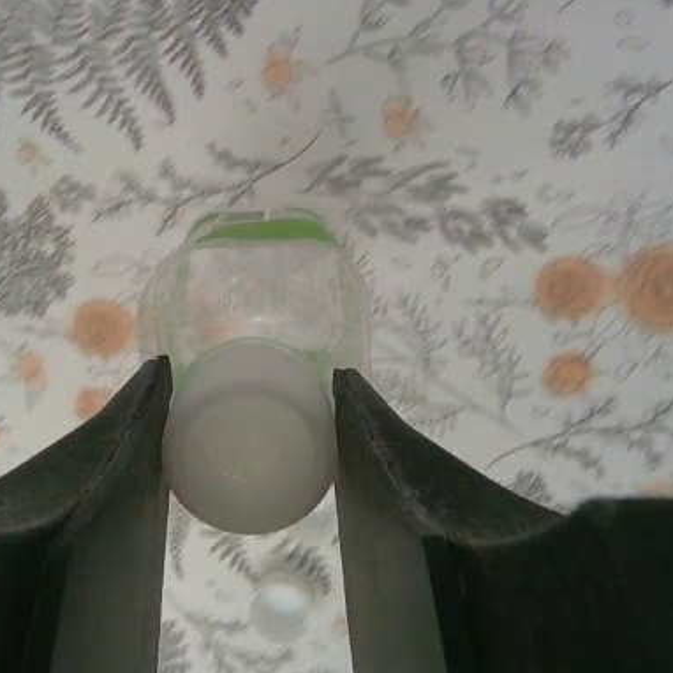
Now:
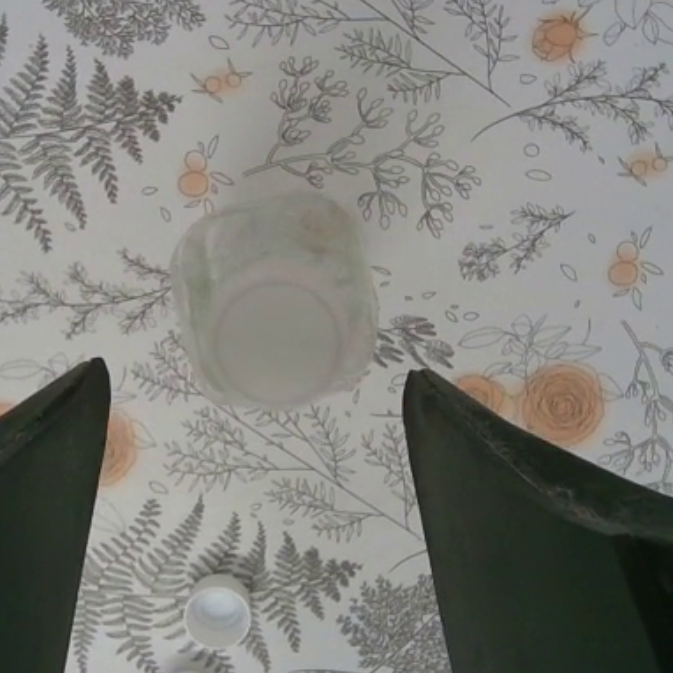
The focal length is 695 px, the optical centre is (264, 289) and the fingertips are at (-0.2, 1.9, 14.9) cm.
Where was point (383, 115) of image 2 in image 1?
out of view
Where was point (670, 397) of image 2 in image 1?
out of view
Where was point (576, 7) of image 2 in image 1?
out of view
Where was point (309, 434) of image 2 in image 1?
[399, 323]
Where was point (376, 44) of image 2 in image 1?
out of view
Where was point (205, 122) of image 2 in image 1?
[287, 13]
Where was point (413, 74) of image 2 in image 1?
out of view
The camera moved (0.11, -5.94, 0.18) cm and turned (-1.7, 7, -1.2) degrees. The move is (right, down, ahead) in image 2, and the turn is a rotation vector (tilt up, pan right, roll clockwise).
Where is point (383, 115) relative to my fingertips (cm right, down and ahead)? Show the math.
Match in image 1: out of view, so can't triangulate
Depth by eye ≈ 29.9 cm
Right of the camera = (x − centre x) × depth ÷ focal length = (383 − 264) × 29.9 ÷ 695 = 5.1 cm
Down from the camera = (y − centre y) × depth ÷ focal length = (115 − 289) × 29.9 ÷ 695 = -7.5 cm
Offset = (right, down, depth) − fingertips = (5.1, -7.5, 29.9) − (-0.2, 1.9, 14.9) = (5.3, -9.4, 15.0) cm
Between the fingers? no
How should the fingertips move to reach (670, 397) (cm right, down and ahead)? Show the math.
Match in image 1: out of view, so can't triangulate
Depth by eye ≈ 31.5 cm
Right of the camera ≈ 18.6 cm
Down from the camera ≈ 4.9 cm
Offset = (right, down, depth) − fingertips = (18.6, 4.9, 31.5) − (-0.2, 1.9, 14.9) = (18.8, 3.0, 16.6) cm
Between the fingers? no
